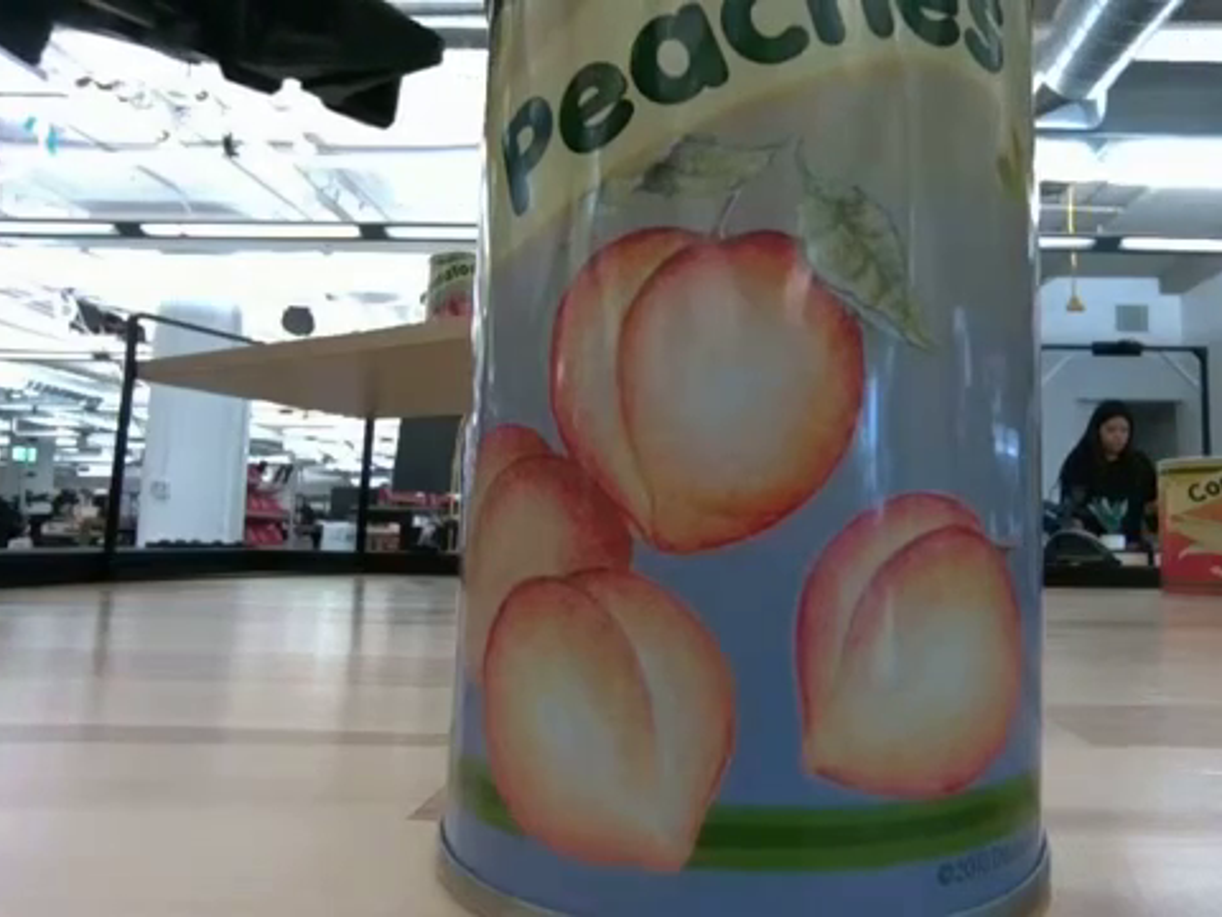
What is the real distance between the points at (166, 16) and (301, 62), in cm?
6.4
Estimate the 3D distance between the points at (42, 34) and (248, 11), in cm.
14.4
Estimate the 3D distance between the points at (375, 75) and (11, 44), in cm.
17.4
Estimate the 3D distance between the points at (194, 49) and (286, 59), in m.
0.04
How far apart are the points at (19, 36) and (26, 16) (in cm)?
1.0
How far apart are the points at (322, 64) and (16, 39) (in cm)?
16.1
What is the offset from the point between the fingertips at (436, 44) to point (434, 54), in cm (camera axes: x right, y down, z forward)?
-0.1, 0.5, -0.2
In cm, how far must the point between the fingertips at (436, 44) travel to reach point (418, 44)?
0.8
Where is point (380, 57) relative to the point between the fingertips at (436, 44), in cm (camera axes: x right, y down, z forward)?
-2.2, 0.8, -0.4
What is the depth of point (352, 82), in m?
0.38
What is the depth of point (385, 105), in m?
0.46
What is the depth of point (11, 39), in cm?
38.2
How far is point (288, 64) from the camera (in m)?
0.35
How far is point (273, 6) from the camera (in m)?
0.35
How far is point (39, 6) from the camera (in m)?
0.37
